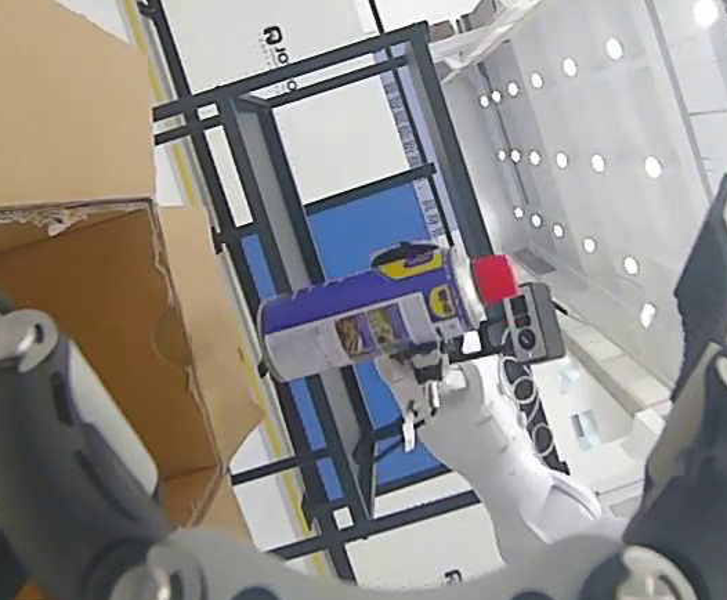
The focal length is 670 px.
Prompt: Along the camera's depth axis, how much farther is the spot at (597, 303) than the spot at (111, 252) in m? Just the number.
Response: 6.63

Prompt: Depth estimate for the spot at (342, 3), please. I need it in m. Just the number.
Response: 2.97

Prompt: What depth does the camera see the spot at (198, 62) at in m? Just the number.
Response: 3.08

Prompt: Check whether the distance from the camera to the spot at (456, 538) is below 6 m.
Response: Yes.

